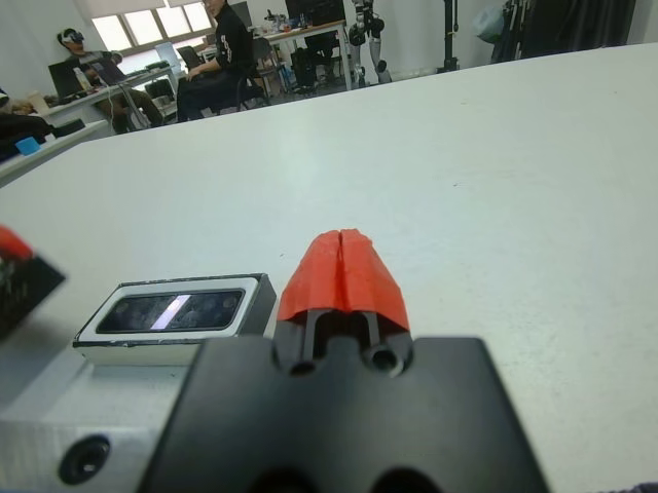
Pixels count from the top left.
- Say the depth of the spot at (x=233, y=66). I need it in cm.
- 231.1 cm
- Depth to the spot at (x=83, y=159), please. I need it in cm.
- 64.7 cm
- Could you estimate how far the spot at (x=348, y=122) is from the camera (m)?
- 0.442 m
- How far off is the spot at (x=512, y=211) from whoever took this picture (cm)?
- 20.8 cm
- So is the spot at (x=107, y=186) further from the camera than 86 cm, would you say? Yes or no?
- No
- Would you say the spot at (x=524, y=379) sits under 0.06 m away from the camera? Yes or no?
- No
